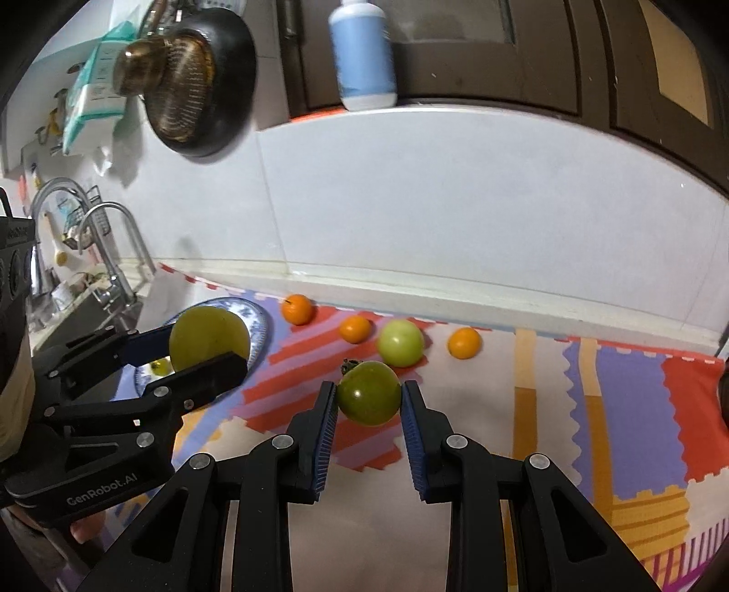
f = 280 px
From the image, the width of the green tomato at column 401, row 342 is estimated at forty-nine millimetres.
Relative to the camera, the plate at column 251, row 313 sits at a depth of three hundred eighty millimetres.
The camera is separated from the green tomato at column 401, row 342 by two hundred seventy-eight millimetres.
